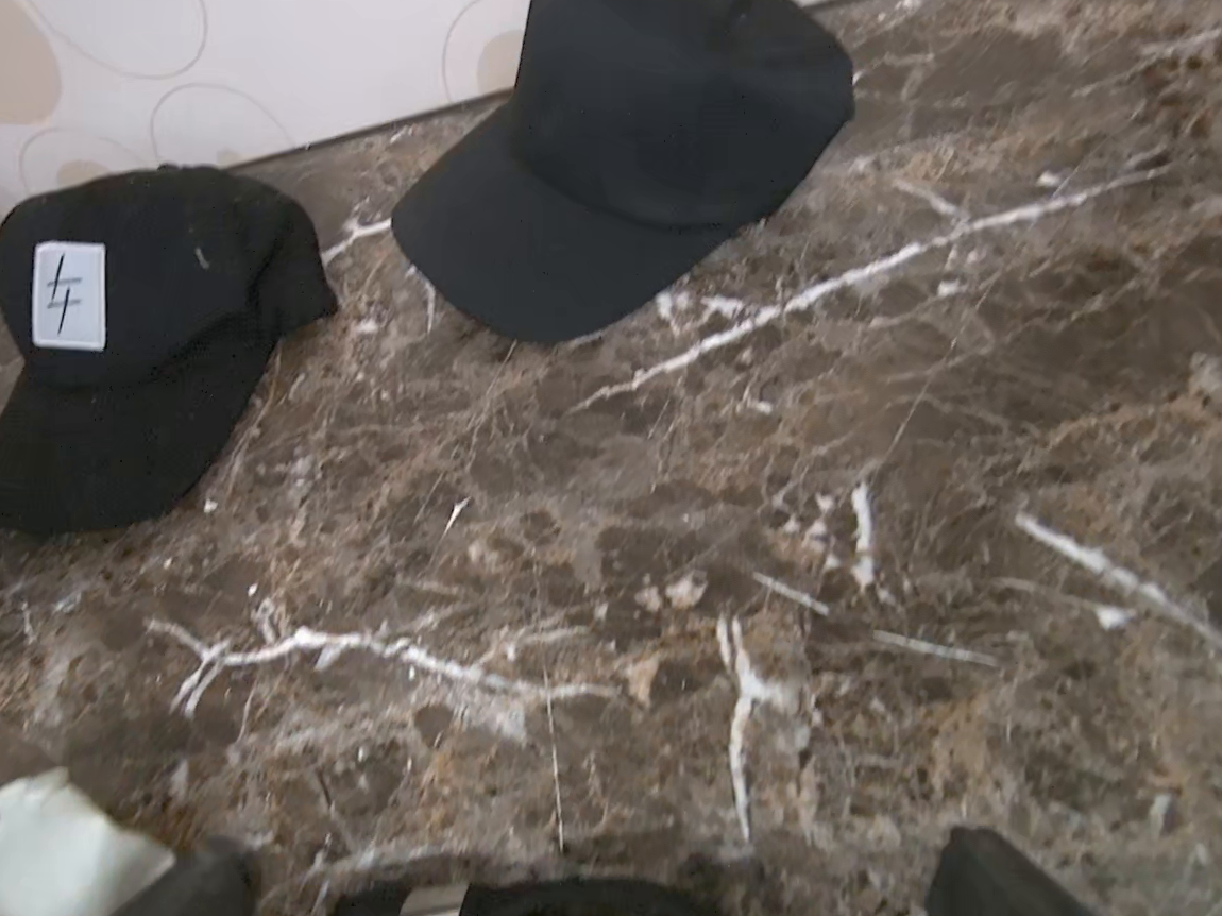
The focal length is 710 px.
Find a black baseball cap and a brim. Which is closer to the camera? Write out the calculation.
Black baseball cap: pixel (682, 99), depth: about 30.8 cm
Brim: pixel (533, 263), depth: about 35.1 cm
Depths: 30.8 < 35.1
Answer: black baseball cap
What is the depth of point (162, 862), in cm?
25.5
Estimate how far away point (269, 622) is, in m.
0.32
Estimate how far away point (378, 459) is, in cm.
34.6
